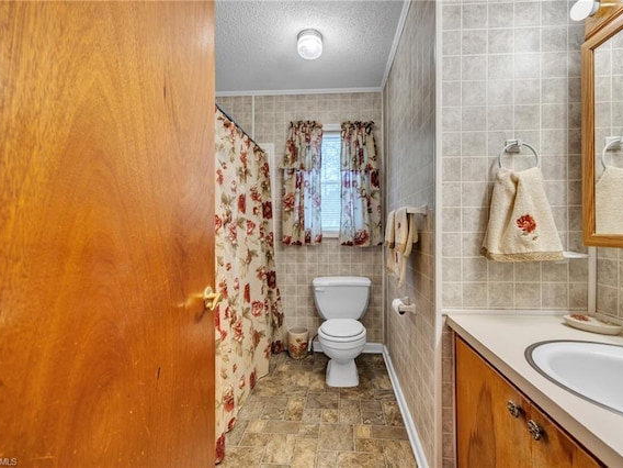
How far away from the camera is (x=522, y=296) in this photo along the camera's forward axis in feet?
3.59

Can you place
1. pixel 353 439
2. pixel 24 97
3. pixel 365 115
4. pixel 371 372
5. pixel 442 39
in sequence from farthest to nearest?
pixel 365 115 > pixel 371 372 > pixel 353 439 > pixel 442 39 > pixel 24 97

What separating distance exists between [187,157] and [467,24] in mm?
1219

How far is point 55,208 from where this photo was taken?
0.41m

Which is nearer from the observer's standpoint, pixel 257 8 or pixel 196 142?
pixel 196 142

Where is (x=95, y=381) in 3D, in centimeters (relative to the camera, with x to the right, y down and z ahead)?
(-36, 25, 48)

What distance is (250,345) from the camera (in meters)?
1.92

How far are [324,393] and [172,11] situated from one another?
6.66 feet

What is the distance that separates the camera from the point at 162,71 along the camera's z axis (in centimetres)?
63

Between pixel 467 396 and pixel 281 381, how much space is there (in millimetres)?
1397

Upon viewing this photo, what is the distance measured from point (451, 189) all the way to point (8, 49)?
4.01ft

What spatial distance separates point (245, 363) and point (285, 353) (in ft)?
2.35

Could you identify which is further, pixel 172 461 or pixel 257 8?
pixel 257 8

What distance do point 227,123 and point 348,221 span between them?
1281 mm

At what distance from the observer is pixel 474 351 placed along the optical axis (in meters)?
0.93

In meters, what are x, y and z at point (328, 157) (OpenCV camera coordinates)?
(0.16, -0.70, 2.55)

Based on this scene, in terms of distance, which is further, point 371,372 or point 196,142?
point 371,372

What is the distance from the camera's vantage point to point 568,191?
3.51ft

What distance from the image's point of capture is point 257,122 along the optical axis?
2.58 m

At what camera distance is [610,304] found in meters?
0.99

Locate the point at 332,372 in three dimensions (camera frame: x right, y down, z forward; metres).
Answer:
(0.16, 0.98, 1.95)

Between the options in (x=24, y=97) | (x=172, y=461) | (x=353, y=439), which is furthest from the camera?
(x=353, y=439)

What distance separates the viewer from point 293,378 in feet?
6.75
